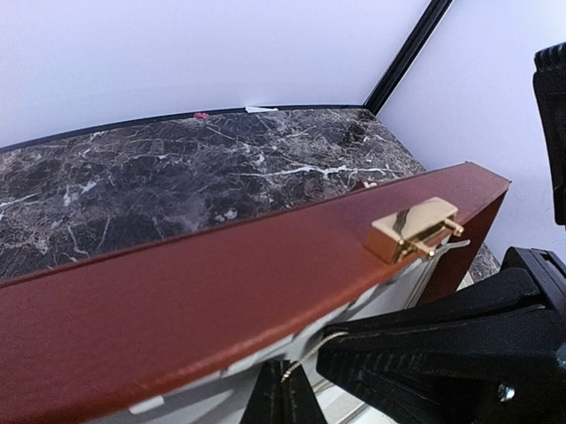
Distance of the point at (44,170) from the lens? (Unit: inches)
~10.5 in
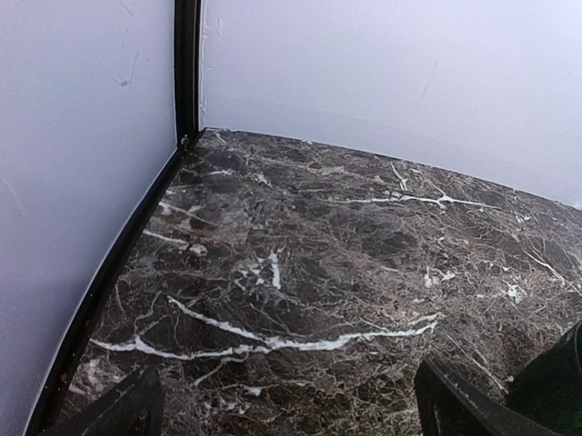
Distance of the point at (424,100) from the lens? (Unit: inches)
~16.6 in
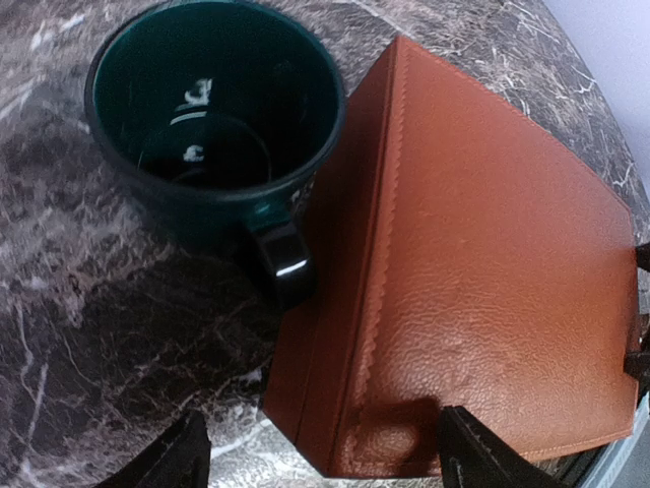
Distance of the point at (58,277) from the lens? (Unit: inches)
~5.5 in
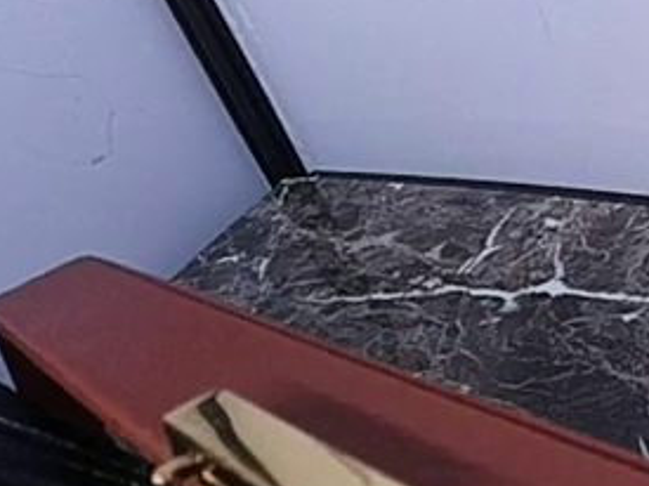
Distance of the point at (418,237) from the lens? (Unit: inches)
~22.0 in
